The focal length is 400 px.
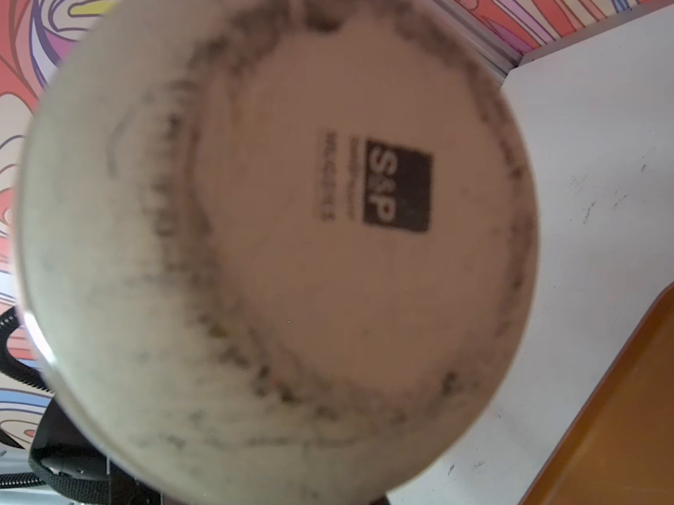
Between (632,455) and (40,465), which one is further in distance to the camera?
(632,455)

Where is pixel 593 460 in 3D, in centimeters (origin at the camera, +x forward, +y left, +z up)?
(26.2, -17.3, -13.2)

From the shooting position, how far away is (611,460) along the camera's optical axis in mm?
254

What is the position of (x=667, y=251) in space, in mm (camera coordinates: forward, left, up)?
(295, -237, 0)

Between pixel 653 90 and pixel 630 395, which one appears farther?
pixel 653 90

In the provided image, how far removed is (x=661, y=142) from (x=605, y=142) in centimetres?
6.1

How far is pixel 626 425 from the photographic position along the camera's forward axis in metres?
0.26

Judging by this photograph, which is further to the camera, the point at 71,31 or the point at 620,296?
the point at 71,31

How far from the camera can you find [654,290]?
289 mm

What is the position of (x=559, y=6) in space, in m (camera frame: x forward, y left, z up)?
(0.555, -0.289, 0.299)

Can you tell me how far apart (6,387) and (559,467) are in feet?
2.74

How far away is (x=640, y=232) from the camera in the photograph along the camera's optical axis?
0.32 m

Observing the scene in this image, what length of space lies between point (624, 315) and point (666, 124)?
6.50 inches

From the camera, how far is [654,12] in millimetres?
432

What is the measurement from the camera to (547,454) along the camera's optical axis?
297mm

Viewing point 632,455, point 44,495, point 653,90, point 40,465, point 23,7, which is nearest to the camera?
point 40,465

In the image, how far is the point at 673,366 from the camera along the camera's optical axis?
0.820ft

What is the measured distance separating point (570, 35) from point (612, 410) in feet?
1.65

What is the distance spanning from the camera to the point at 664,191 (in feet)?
1.05

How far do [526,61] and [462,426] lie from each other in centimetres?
72.3

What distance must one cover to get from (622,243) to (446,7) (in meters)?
0.49

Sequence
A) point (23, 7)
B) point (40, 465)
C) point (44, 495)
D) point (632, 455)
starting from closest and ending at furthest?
1. point (40, 465)
2. point (632, 455)
3. point (44, 495)
4. point (23, 7)

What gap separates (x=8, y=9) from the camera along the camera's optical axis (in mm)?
572
